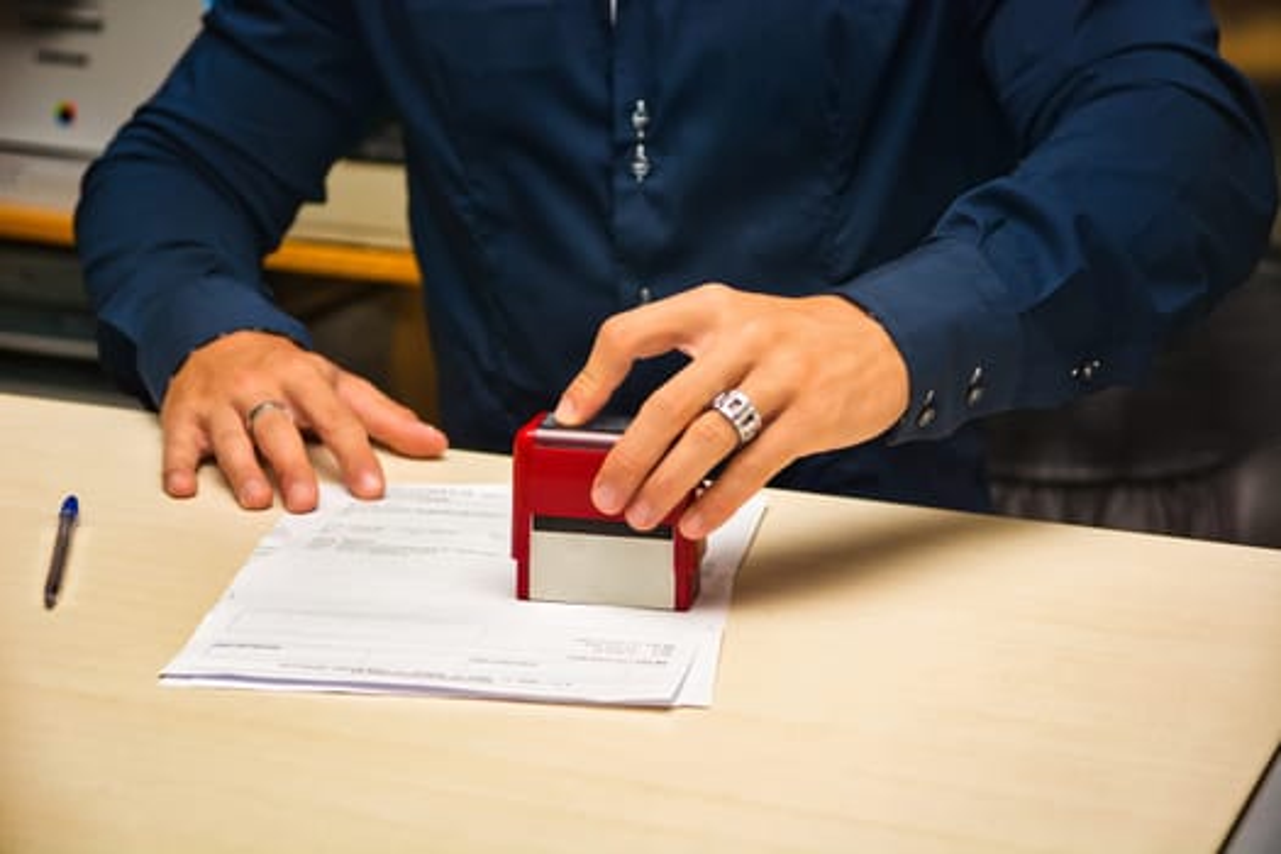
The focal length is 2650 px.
The camera is separated from the shirt cuff at (945, 335) by 1.190 m.
Straight-line distance, the shirt cuff at (945, 335) to the red rubber stamp at (584, 530): 0.191 m.
